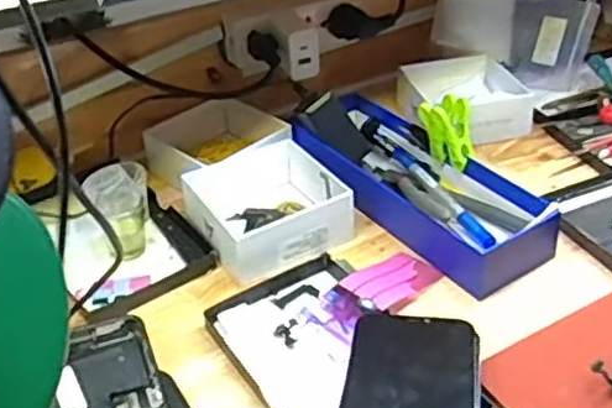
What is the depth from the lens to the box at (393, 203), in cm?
64.1
